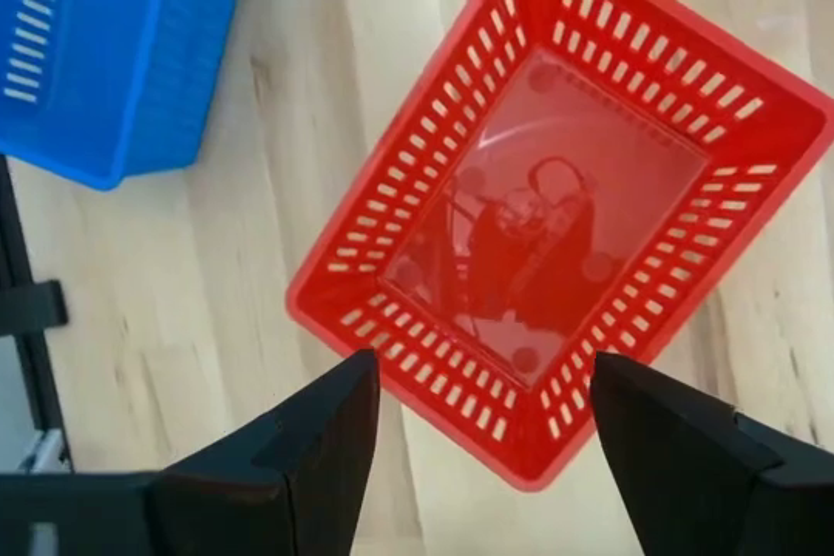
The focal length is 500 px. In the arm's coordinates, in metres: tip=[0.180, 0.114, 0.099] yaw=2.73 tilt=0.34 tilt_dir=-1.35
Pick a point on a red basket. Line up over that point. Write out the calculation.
Red basket: at (604, 141)
Spot straight below the gripper: (525, 303)
Error right in the image: about 0.032 m
Error up in the image: about 0.070 m
Image right, in the arm's axes = (cos(yaw), sin(yaw)) = (cos(2.73), sin(2.73)) = (-0.916, 0.400)
Image up, in the arm's axes = (-sin(yaw), cos(yaw)) = (-0.400, -0.916)
Move = error right * image right + error up * image up = 0.032 * (-0.916, 0.400) + 0.070 * (-0.400, -0.916) = (-0.057, -0.051) m
New position = tip + move = (0.180, 0.114) + (-0.057, -0.051) = (0.123, 0.063) m
Length of the move = sqrt((-0.057)^2 + (-0.051)^2) = 0.076 m
Lined up to begin with (within 0.02 m)? 0.076 >= 0.02, so no
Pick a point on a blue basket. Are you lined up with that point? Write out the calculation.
Blue basket: at (85, 74)
Spot straight below the gripper: (525, 303)
Error right in the image: about -0.219 m
Error up in the image: about 0.109 m
Image right, in the arm's axes = (cos(yaw), sin(yaw)) = (cos(2.73), sin(2.73)) = (-0.916, 0.400)
Image up, in the arm's axes = (-sin(yaw), cos(yaw)) = (-0.400, -0.916)
Move = error right * image right + error up * image up = -0.219 * (-0.916, 0.400) + 0.109 * (-0.400, -0.916) = (0.157, -0.187) m
New position = tip + move = (0.180, 0.114) + (0.157, -0.187) = (0.337, -0.073) m
Length of the move = sqrt(0.157^2 + (-0.187)^2) = 0.244 m
Lined up (within 0.02 m)? 0.244 >= 0.02, so no
